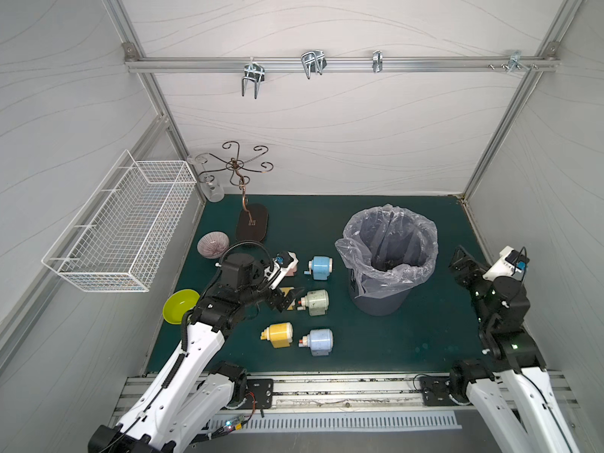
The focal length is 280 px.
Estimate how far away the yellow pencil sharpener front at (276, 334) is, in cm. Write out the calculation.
Physical span ~ 9.3 cm
Opposite edges: (259, 334), (292, 334)
Apparent span = 292 - 259 = 33 px
Distance from the camera = focal length * physical span / apparent span = 280 * 9.3 / 33 = 78.9 cm
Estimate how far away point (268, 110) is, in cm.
95.4
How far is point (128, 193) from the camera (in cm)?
74.8
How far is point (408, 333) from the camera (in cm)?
86.3
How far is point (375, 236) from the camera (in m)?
0.857
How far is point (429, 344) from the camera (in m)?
0.837
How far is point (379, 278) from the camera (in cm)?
66.9
